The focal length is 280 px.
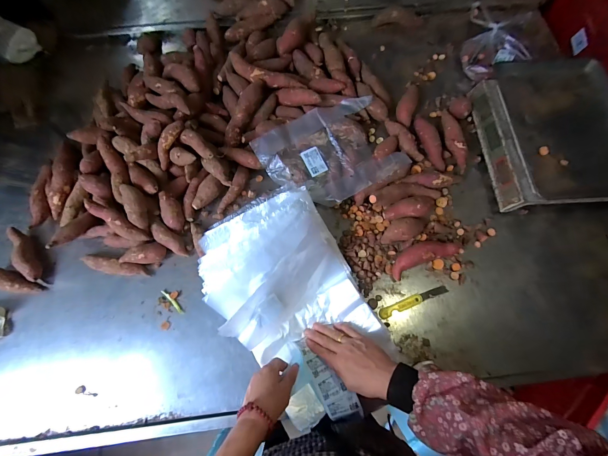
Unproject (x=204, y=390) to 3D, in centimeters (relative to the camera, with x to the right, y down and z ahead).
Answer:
(-18.2, 29.7, 50.8)

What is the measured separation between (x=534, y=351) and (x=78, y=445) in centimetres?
84.2

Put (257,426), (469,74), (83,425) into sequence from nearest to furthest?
1. (257,426)
2. (83,425)
3. (469,74)

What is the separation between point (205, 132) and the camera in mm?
641

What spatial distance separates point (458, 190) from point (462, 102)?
210mm

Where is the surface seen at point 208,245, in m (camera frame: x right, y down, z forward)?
(-0.183, 0.034, 0.535)

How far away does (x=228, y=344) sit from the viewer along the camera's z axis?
0.527 m

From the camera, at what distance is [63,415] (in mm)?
488

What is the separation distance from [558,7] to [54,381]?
1.562 metres

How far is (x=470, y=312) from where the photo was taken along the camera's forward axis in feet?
1.808

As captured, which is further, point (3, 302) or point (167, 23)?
point (167, 23)

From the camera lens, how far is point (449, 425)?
33.6 cm

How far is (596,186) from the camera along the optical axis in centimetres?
53.9

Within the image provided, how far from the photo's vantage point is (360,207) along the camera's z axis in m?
0.614

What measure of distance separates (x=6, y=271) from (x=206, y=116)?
0.509m

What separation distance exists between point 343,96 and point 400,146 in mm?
185

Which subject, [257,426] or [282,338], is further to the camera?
[282,338]

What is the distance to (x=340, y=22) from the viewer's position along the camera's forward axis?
77.3cm

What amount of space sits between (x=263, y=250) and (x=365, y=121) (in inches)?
16.82

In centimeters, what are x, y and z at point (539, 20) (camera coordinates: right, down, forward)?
(64.0, -56.3, 75.9)

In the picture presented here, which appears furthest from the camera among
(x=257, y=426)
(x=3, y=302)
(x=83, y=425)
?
(x=3, y=302)

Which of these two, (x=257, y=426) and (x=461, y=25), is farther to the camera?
(x=461, y=25)

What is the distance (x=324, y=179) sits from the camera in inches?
24.03
